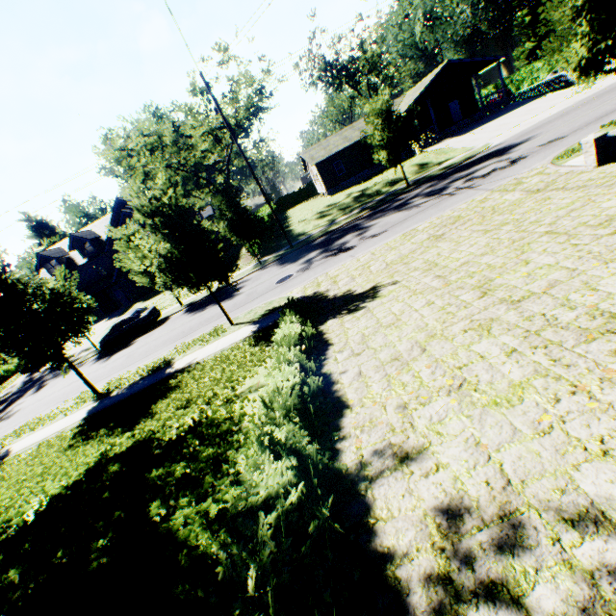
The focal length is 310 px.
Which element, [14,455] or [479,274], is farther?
[14,455]

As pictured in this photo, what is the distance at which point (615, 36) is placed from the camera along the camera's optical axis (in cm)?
1035

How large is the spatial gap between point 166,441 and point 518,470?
5.81 metres

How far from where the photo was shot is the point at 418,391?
4.20 m

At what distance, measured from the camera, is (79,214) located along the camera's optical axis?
257 ft

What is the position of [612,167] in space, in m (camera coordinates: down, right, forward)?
(-3.97, 8.65, 8.74)

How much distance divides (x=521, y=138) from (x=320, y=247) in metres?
14.0

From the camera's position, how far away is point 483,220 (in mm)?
10180

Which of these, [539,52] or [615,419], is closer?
[615,419]

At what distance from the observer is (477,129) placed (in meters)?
29.0

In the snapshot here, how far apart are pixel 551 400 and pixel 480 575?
1827 millimetres

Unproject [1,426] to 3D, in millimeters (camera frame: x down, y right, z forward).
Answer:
(6893, -17776, 17859)

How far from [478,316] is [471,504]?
3.33 metres

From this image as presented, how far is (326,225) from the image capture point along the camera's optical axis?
24.8 metres

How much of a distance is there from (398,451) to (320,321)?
18.3 ft

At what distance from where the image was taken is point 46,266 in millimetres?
39719

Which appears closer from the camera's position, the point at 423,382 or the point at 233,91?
the point at 423,382

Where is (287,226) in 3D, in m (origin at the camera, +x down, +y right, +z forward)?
(-8.59, -2.19, 32.53)

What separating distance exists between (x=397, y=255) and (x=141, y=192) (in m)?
9.28

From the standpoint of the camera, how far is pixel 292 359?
6.01 meters

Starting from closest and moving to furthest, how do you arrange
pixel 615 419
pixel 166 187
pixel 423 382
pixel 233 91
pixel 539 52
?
pixel 615 419 → pixel 423 382 → pixel 166 187 → pixel 233 91 → pixel 539 52

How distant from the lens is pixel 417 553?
2.46 m

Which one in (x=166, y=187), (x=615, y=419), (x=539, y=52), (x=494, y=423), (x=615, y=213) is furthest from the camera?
(x=539, y=52)
